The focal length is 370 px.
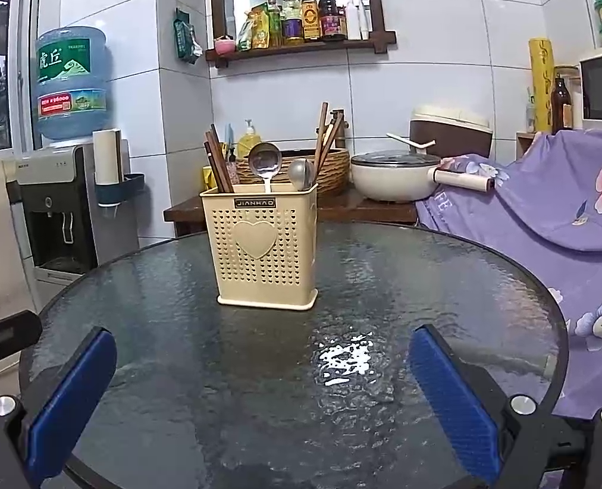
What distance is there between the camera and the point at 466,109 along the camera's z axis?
1290 mm

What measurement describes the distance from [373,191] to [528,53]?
97.3cm

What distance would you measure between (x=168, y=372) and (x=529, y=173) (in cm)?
110.9

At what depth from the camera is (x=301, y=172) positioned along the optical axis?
0.466 metres

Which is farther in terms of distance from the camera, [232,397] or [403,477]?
[232,397]

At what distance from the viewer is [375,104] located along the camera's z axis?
4.461 ft

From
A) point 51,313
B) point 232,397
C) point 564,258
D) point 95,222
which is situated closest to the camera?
point 232,397

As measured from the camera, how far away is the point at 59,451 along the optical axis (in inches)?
2.71

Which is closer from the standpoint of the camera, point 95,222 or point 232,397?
point 232,397

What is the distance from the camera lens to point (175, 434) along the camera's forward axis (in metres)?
0.267

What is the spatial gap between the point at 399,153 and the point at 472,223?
347 millimetres

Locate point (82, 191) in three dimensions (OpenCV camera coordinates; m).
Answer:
(-0.656, -0.155, 0.960)

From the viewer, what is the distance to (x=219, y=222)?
458 millimetres

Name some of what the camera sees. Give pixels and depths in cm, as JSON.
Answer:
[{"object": "handle", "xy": [464, 181], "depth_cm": 90.7}]

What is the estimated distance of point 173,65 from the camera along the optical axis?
1147 millimetres

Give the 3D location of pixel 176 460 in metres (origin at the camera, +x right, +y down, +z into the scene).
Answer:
(-0.092, 0.172, 0.239)

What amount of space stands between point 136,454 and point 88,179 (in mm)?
974

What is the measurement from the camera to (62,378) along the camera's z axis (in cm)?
8.0
